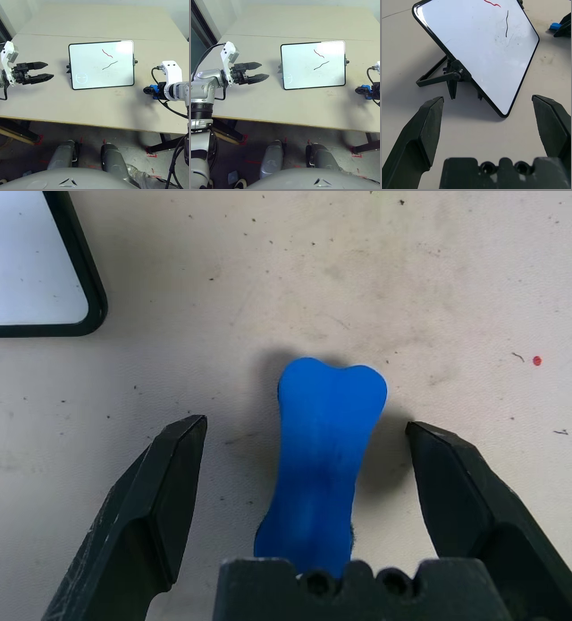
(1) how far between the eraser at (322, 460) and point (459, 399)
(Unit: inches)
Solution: 2.2 inches
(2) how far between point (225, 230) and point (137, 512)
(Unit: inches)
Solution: 4.0 inches
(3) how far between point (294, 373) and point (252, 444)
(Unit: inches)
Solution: 1.2 inches
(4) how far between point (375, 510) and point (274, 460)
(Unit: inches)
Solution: 1.6 inches
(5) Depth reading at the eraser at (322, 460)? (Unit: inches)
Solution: 4.4 inches
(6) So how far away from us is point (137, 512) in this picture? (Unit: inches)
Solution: 2.9 inches
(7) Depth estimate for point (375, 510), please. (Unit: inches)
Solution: 5.0 inches
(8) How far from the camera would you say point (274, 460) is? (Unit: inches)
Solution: 5.0 inches
